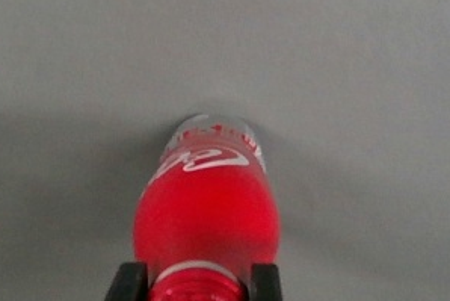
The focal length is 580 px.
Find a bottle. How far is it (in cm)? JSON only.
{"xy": [206, 224], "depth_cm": 16.2}
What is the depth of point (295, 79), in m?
0.31
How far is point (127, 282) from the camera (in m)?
0.14
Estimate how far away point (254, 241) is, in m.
0.17
